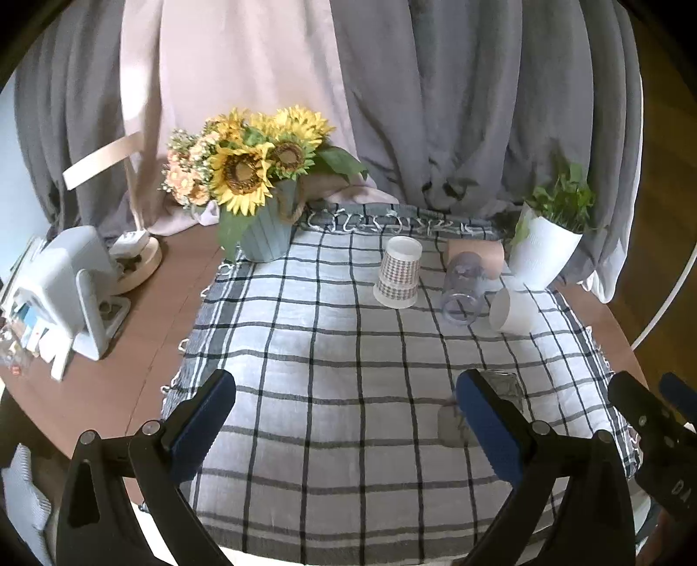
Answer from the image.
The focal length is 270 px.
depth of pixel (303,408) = 28.9 cm
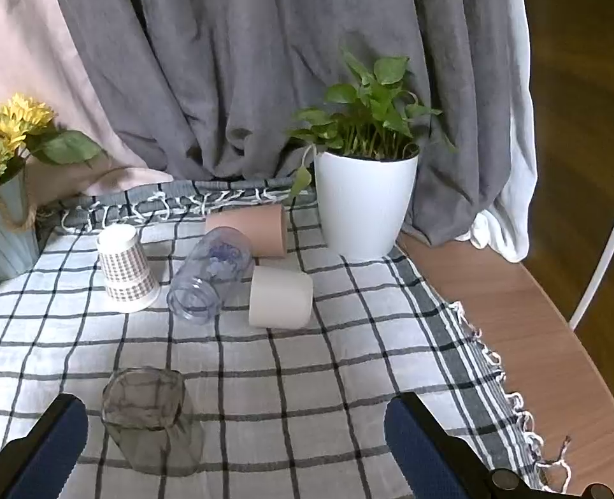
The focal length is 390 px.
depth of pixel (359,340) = 42.7 cm
